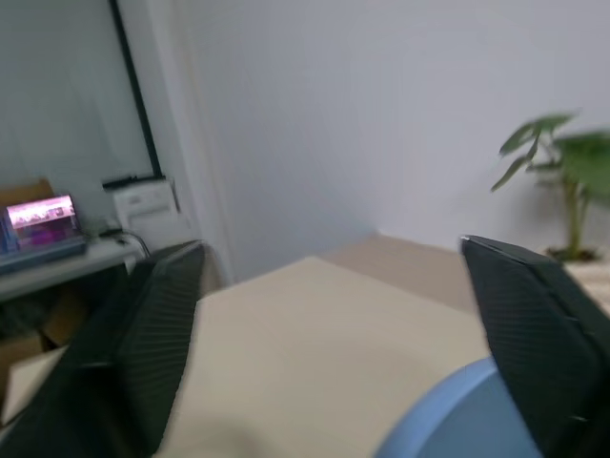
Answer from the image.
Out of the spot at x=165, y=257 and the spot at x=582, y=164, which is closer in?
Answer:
spot at x=165, y=257
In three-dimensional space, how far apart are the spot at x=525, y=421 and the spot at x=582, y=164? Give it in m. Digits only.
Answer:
0.50
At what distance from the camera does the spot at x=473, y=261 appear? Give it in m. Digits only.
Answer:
0.10
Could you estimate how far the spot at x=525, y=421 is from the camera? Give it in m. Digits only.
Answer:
0.07
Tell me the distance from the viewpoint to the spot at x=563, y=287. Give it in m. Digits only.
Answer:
0.07
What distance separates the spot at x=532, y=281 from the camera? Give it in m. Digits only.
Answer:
0.07
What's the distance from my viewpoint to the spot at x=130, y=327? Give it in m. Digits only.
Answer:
0.06
